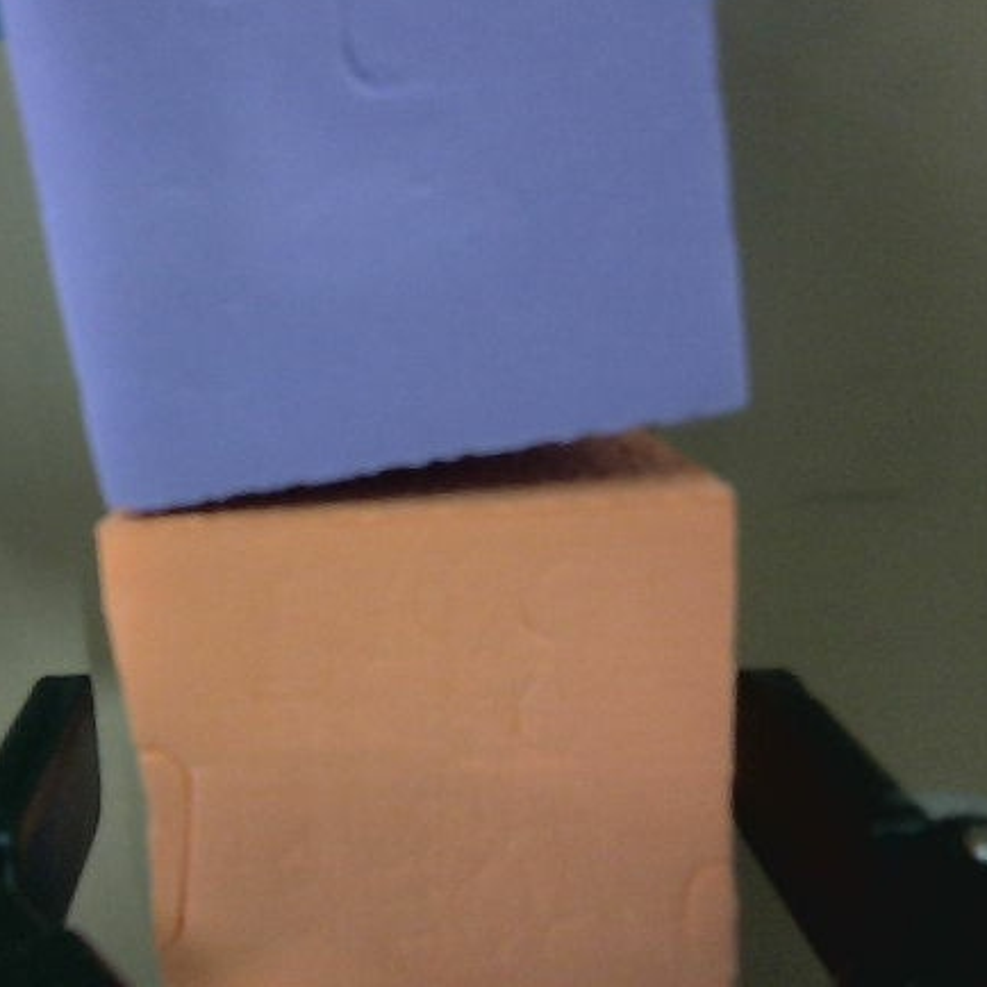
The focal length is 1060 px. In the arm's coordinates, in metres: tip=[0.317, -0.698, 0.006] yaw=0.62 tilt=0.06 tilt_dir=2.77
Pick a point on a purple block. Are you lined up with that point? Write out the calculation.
Purple block: pixel (376, 169)
Where the gripper would land: (413, 695)
Gap right in the image ≈ -0.005 m
Gap up in the image ≈ 0.071 m
Image right, in the arm's axes = (cos(yaw), sin(yaw)) = (cos(0.62), sin(0.62)) = (0.814, 0.581)
Image up, in the arm's axes = (-sin(yaw), cos(yaw)) = (-0.581, 0.814)
Move = gap right · image right + gap up · image up = -0.005 · (0.814, 0.581) + 0.071 · (-0.581, 0.814) = (-0.045, 0.055) m
Target = tip + move = (0.317, -0.698) + (-0.045, 0.055) = (0.272, -0.643) m
Distance to move = √((-0.045)² + 0.055²) = 0.071 m
Lined up (within 0.02 m)? 0.071 ≥ 0.02, so no
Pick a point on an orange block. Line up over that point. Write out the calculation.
Orange block: pixel (435, 737)
Where the gripper would land: (413, 695)
Gap right in the image ≈ 0.001 m
Gap up in the image ≈ 0.018 m (measured parallel to the ground, though from here the point appears below the landing spot)
Image right, in the arm's axes = (cos(yaw), sin(yaw)) = (cos(0.62), sin(0.62)) = (0.814, 0.581)
Image up, in the arm's axes = (-sin(yaw), cos(yaw)) = (-0.581, 0.814)
Move = gap right · image right + gap up · image up = 0.001 · (0.814, 0.581) + 0.018 · (-0.581, 0.814) = (-0.010, 0.015) m
Target = tip + move = (0.317, -0.698) + (-0.010, 0.015) = (0.307, -0.683) m
Distance to move = √((-0.010)² + 0.015²) = 0.018 m
Lined up to begin with (within 0.02 m)? 0.018 < 0.02, so yes
